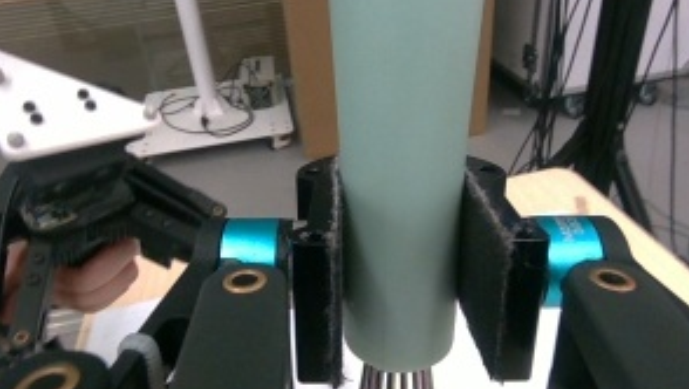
Input: Can you tell me whether the spot at (12, 195) or the spot at (413, 294) is closer to the camera?
Output: spot at (413, 294)
Input: distance from camera to the spot at (141, 3)? I need it in centimetres.
Output: 224
Input: depth from camera for the spot at (132, 347)
I need it in centimetres.
Output: 7
Input: Of the spot at (8, 45) and the spot at (284, 258), which is a longer way from the camera?
Output: spot at (8, 45)
